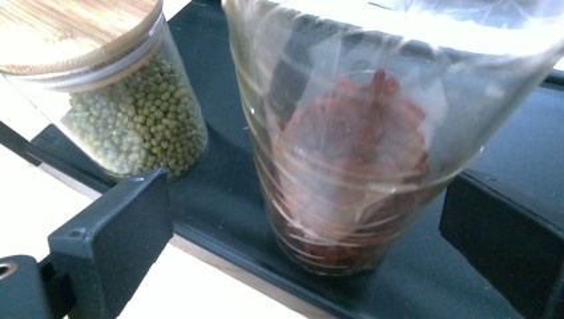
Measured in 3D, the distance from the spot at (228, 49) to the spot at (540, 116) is 9 inches.
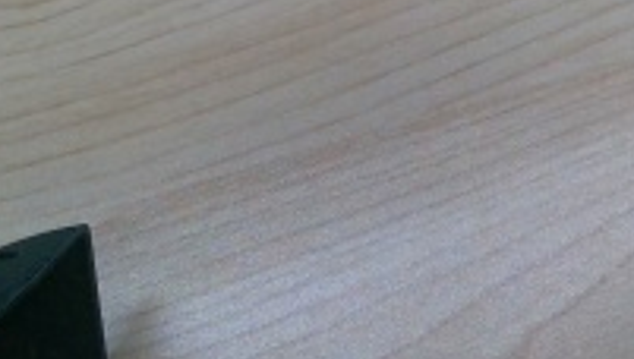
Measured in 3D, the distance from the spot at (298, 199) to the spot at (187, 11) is 2 inches.
